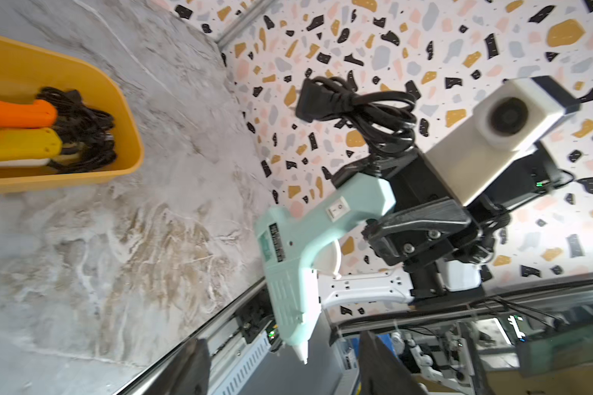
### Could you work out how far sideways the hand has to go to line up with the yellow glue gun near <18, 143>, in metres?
It's 0.292 m left.

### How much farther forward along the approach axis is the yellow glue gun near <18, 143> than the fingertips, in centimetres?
Approx. 21.7 cm.

